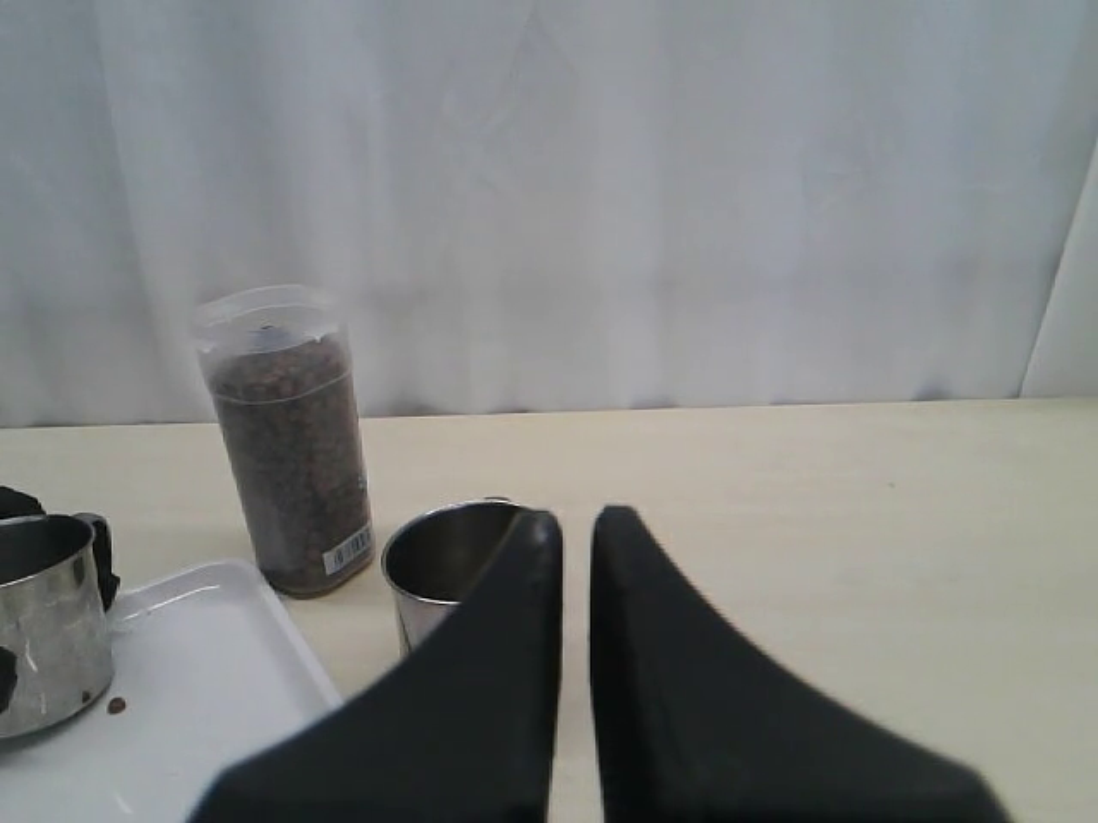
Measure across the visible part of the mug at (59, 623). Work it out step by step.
True size ≈ 10.0 cm
Edge pixels: (59, 515), (59, 720)
Size in the image = 720 - 515 = 205 px
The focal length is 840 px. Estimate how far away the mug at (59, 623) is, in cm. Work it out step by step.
Distance = focal length · true size / size in the image = 840 · 10.0 / 205 = 41.0 cm
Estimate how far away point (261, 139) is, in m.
0.632
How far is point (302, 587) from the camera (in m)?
0.500
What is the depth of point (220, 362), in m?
0.441
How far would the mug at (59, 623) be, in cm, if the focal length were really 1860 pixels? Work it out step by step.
Distance = focal length · true size / size in the image = 1860 · 10.0 / 205 = 90.7 cm
